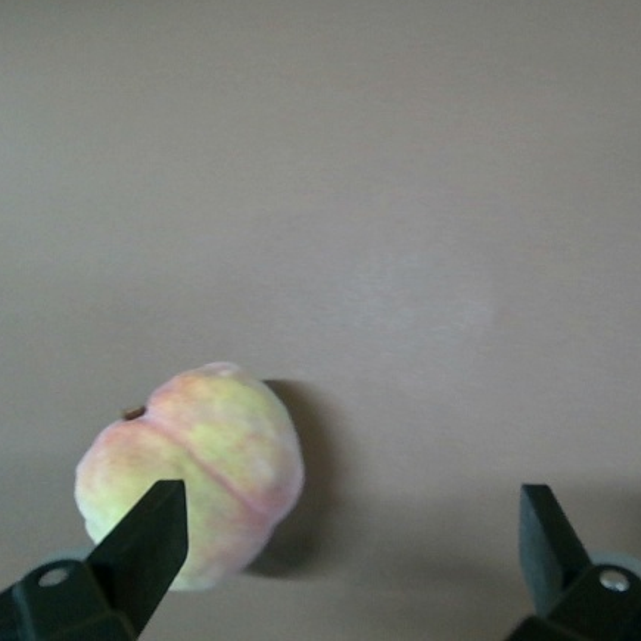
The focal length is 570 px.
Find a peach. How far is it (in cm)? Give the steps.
Location: (212, 428)
Edges: (120, 420), (272, 529)
Size in the image = sqrt((272 - 120)^2 + (529 - 420)^2) = 187 px
Actual size: about 6.4 cm
Depth = focal length * actual size / size in the image = 570 * 6.4 / 187 = 19.5 cm
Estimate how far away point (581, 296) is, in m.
0.229
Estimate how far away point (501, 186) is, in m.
0.246
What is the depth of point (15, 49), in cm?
33.5
